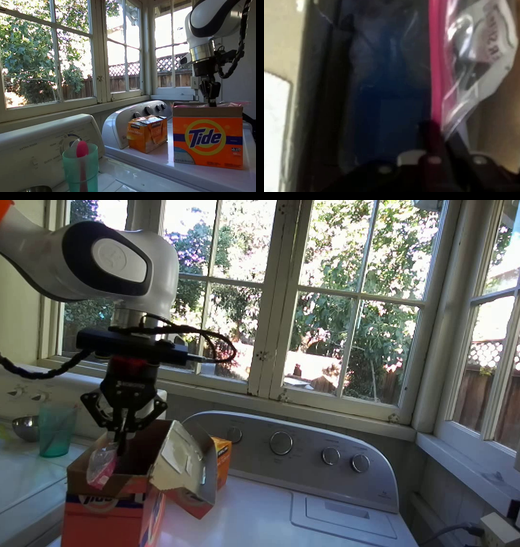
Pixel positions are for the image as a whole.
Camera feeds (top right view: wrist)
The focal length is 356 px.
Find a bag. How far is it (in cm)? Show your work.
Position in the image: (479, 37)
Edge pixels: (429, 35), (516, 32)
Span in pixels = √((516 − 429)² + (35 − 32)²) = 87 px
True span ≈ 3.5 cm
Distance from the camera = focal length × true span ÷ span in pixels = 356 × 3.5 ÷ 87 = 14.3 cm
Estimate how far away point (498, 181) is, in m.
0.110
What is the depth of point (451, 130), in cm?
15.2
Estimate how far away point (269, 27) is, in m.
0.157
